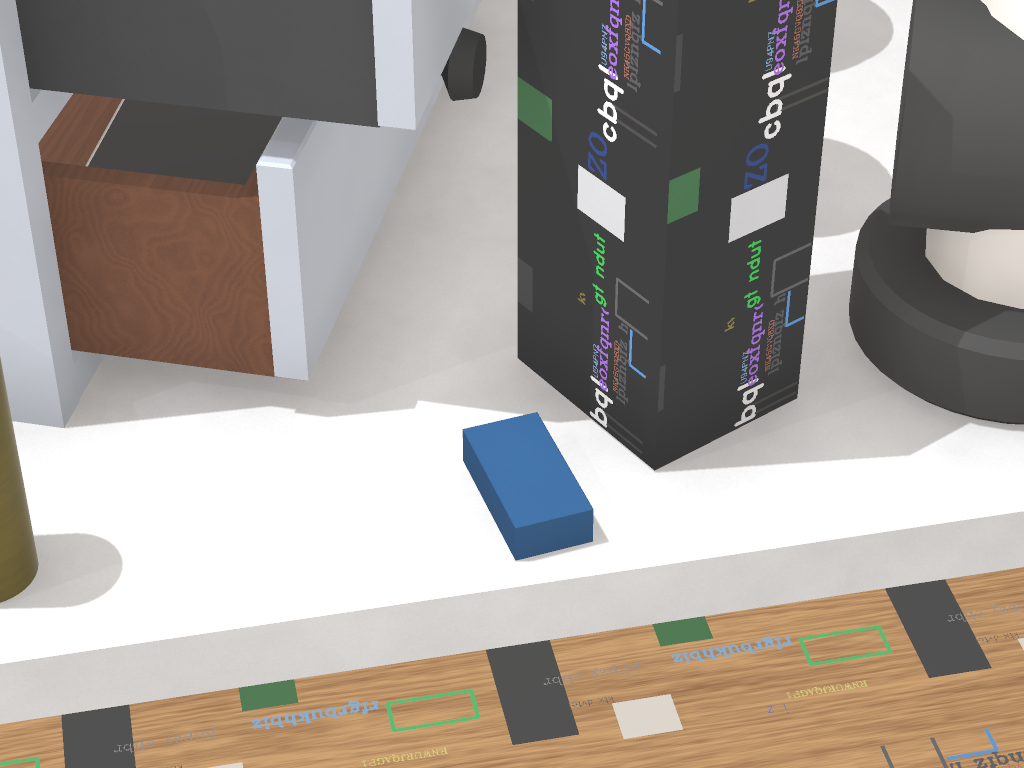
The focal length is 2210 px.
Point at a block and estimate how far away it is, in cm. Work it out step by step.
Location: (527, 486)
Edges: (487, 506), (567, 464)
Span in pixels = √((567 − 487)² + (506 − 464)²) = 90 px
Real span ≈ 3.0 cm
Depth = focal length × real span ÷ span in pixels = 2210 × 3.0 ÷ 90 = 73.7 cm
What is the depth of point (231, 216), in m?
0.72
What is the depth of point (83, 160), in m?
0.86
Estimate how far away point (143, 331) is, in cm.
75.8
